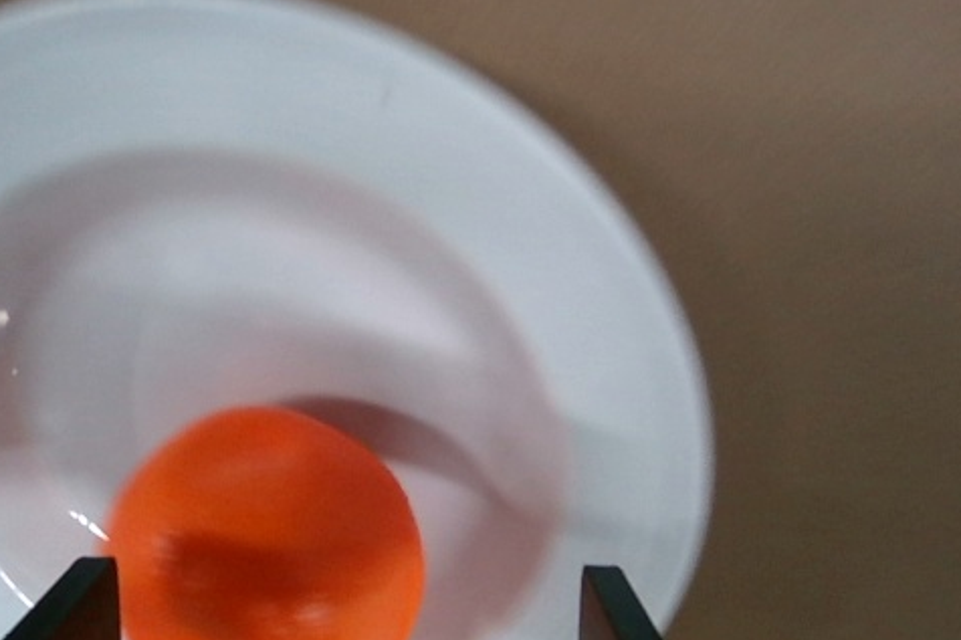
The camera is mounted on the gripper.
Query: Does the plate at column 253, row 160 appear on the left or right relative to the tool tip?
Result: It's left for the plate at column 253, row 160.
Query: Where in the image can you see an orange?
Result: column 267, row 568
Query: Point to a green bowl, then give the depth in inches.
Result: I don't see the green bowl anywhere in the frame.
